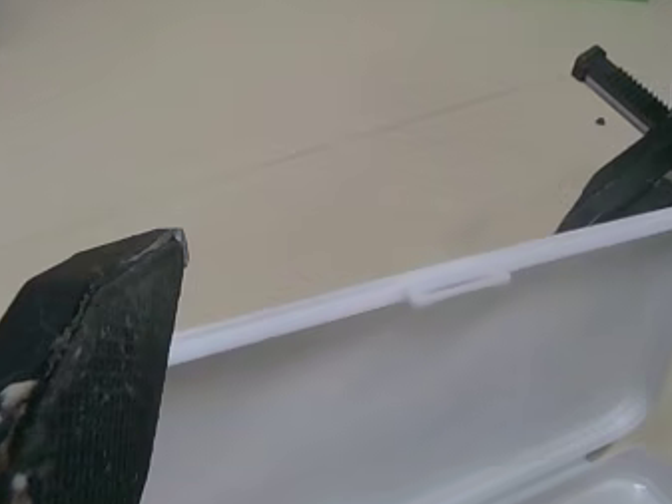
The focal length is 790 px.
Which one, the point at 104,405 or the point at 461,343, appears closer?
the point at 104,405

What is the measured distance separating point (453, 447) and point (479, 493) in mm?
28

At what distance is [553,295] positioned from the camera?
0.672ft

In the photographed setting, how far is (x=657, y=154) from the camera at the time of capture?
9.58 inches

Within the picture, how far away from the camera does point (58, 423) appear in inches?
2.65

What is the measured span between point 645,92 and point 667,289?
8.0 centimetres

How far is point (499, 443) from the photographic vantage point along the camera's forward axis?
237 mm

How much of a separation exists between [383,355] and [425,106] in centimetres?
30.0

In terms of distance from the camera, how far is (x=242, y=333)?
6.38 inches

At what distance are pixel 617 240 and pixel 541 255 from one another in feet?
0.078

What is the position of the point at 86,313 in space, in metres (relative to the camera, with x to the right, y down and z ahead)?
(-0.022, 0.006, 0.074)

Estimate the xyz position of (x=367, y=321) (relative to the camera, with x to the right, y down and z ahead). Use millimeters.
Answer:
(8, 15, 179)

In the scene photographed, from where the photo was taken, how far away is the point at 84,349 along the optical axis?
0.239ft

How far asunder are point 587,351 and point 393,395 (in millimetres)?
65

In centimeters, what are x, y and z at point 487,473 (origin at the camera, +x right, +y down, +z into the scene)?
(4.7, 6.7, 24.4)

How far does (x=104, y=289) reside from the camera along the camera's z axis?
79 millimetres

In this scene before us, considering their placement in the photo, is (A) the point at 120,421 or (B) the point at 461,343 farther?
(B) the point at 461,343

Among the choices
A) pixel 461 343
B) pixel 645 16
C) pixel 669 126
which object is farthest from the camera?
pixel 645 16

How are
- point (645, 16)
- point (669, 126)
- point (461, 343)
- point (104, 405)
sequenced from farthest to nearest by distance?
1. point (645, 16)
2. point (669, 126)
3. point (461, 343)
4. point (104, 405)

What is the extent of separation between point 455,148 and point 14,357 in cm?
37.7

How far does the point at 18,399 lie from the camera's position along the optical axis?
65 mm

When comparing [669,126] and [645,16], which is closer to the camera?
[669,126]

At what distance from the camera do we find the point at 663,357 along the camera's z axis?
243 mm
